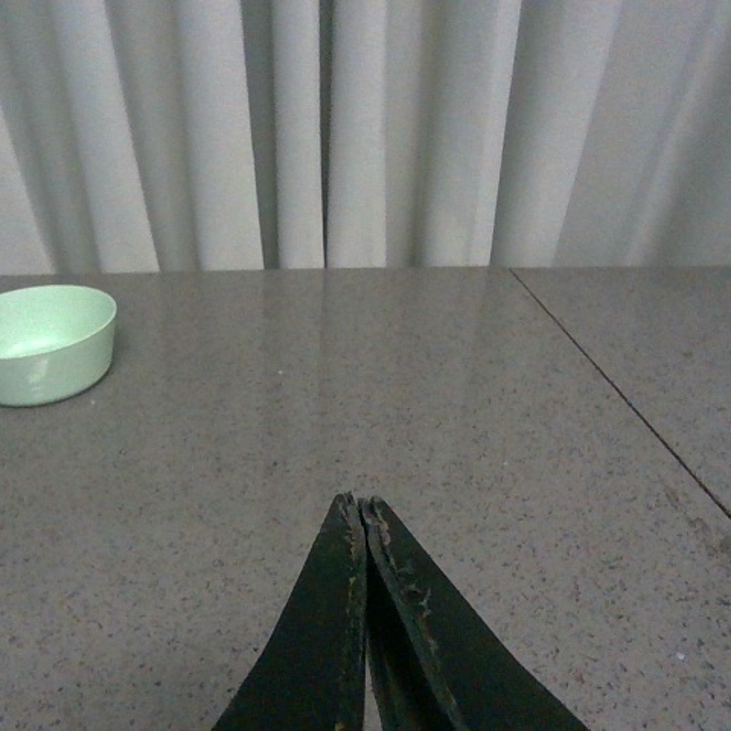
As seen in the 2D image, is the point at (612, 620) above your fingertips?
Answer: no
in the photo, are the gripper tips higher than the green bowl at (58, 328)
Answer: no
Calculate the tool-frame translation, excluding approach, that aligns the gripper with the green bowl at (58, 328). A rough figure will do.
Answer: 8 inches to the left / 6 inches down
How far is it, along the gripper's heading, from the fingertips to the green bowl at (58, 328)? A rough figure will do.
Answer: ~14 inches
